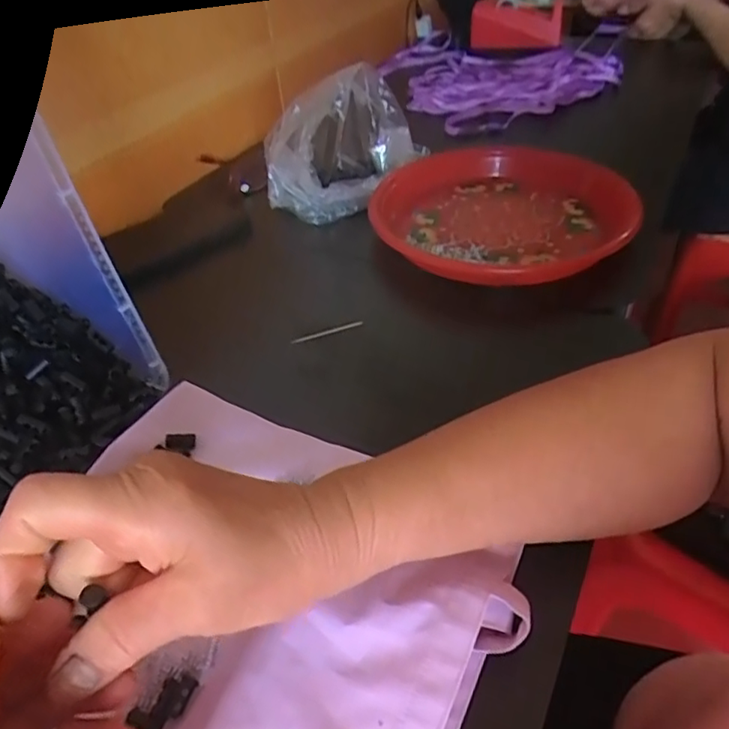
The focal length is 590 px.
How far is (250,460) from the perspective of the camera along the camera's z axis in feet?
1.21

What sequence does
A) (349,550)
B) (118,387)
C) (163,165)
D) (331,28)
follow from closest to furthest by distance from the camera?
(349,550) < (118,387) < (163,165) < (331,28)

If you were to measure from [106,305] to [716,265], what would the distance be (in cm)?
113.1

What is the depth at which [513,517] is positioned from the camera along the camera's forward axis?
0.899 ft

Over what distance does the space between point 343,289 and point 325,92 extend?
194 millimetres

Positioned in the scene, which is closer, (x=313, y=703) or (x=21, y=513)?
(x=21, y=513)

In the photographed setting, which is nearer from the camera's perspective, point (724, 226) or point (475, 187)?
point (475, 187)

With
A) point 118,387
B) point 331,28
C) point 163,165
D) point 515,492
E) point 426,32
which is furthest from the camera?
point 426,32

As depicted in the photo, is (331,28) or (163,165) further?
(331,28)

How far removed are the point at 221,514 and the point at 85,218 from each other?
0.728 ft

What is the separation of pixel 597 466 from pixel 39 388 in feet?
1.10

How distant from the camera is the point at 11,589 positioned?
0.21 meters

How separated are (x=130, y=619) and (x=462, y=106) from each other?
0.73 m

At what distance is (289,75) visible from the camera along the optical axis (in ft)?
3.08

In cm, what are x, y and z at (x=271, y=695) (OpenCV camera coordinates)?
(-3.9, 14.1, 25.3)

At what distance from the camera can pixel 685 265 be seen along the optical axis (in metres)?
1.15

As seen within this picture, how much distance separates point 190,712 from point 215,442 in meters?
0.16

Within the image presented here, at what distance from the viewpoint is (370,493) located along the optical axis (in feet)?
0.83

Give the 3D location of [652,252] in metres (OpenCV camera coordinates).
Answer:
(0.520, -0.202, 1.070)

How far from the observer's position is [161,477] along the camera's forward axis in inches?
8.29

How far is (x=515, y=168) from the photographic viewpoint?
60.5 cm

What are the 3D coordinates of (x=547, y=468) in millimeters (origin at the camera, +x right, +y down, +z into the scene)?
(86, 48, 277)

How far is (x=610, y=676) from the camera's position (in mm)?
471
